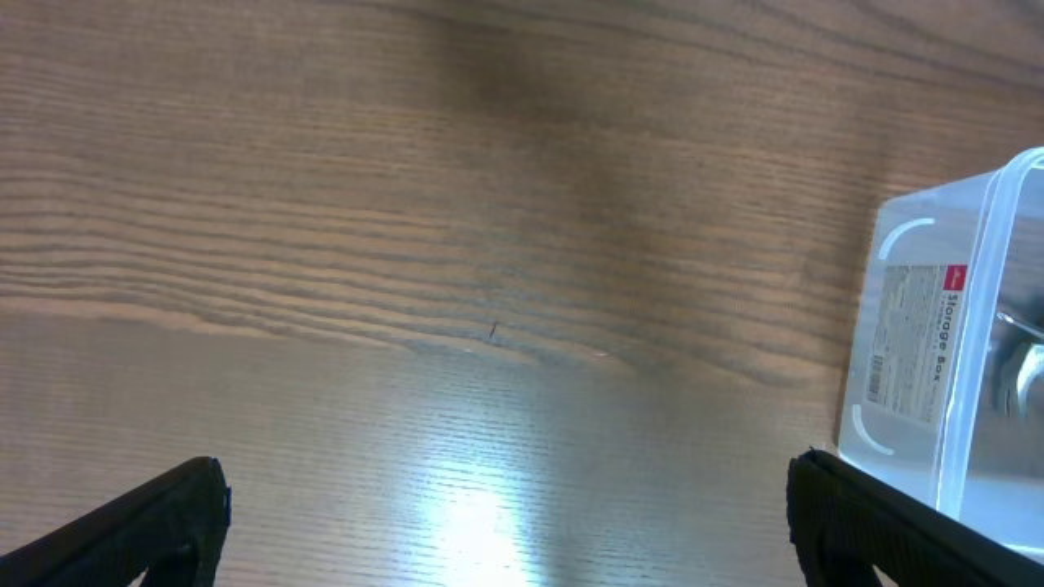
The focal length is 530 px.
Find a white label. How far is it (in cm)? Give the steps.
Location: (922, 295)
Edge pixels: (902, 416), (926, 266)
Span in pixels = sqrt((926 - 902)**2 + (416 - 266)**2) = 152 px
Real span ~ 7.8 cm
Depth = focal length * real span / span in pixels = 530 * 7.8 / 152 = 27.2 cm
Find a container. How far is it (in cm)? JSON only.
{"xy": [937, 437], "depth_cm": 23.9}
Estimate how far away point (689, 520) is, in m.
0.327
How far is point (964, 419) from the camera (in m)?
0.233
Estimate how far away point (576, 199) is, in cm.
31.5
